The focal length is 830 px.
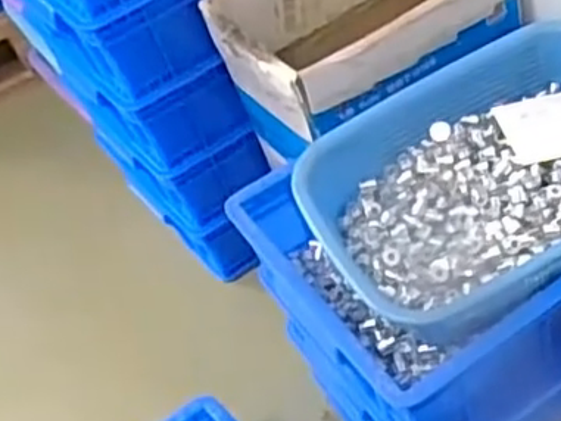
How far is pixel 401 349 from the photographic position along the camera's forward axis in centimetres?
73.6

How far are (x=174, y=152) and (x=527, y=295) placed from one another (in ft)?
1.675

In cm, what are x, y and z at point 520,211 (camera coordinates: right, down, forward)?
(21.8, 0.0, 73.1)

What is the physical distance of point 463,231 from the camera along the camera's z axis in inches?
29.49

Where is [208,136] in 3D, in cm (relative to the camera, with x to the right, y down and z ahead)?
(-7.7, -8.8, 104.4)

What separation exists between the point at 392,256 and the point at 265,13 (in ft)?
1.233

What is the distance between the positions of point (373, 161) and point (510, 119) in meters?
0.143

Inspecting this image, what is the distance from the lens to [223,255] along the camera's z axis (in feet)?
3.818

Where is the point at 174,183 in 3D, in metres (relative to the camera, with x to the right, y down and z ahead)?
(-0.120, -0.032, 1.081)

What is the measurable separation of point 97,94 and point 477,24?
0.442 meters

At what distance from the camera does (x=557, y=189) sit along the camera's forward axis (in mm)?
736

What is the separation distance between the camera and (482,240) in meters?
0.721

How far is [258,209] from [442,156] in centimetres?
18.6

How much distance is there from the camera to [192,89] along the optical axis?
3.273 ft

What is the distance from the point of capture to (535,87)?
33.53 inches

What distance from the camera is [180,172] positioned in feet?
3.507

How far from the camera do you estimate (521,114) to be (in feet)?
2.638
